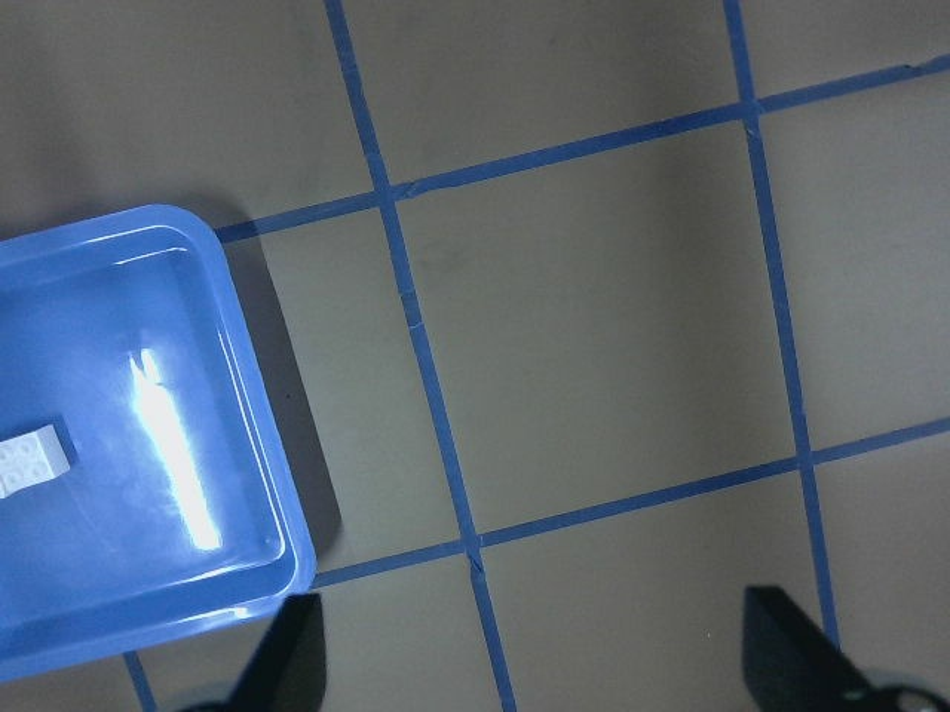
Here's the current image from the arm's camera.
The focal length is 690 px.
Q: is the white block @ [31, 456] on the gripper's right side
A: No
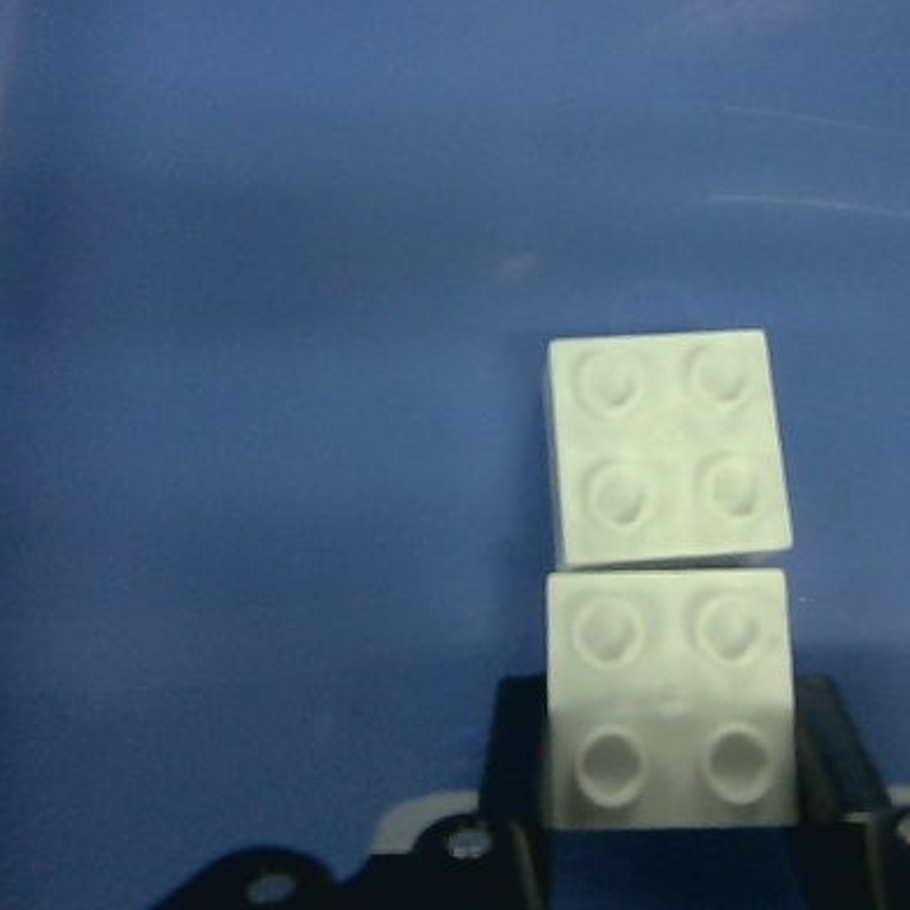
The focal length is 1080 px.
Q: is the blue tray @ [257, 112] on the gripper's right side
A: No
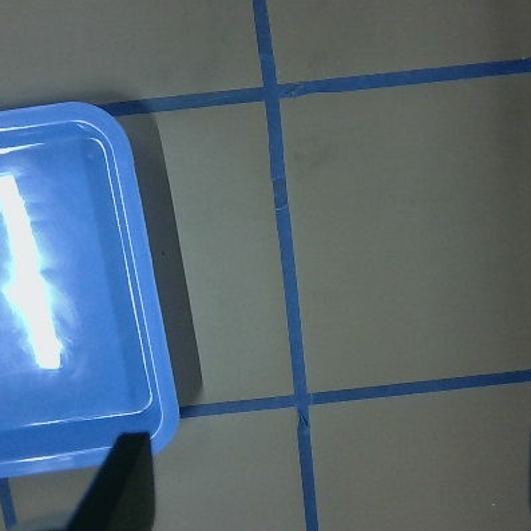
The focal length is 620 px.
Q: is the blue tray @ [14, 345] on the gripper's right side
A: No
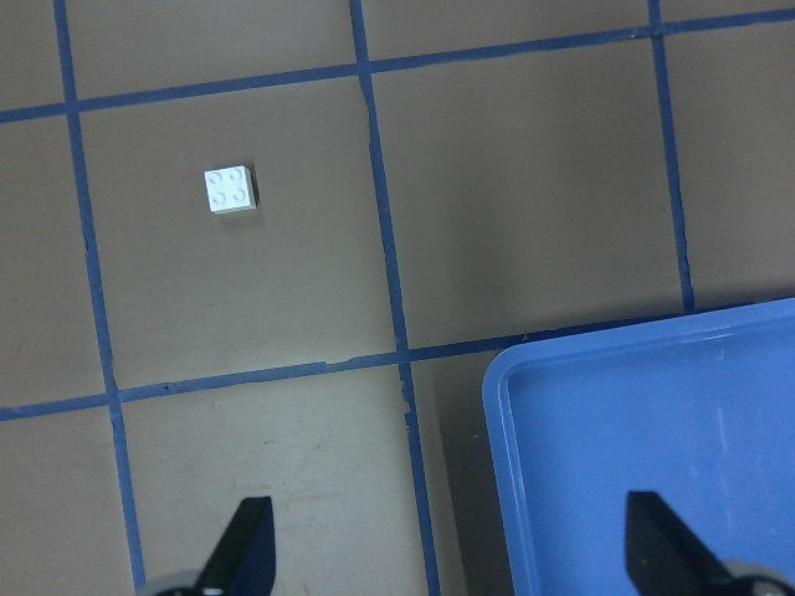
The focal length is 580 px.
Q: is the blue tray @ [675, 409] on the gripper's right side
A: Yes
